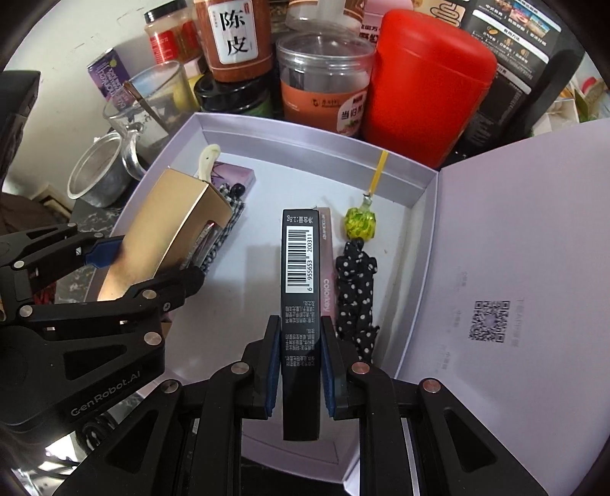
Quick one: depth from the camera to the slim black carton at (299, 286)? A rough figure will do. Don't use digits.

Ten centimetres

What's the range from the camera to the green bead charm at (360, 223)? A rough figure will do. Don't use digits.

Seventeen centimetres

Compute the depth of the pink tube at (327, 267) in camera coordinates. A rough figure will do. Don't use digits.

Seventeen centimetres

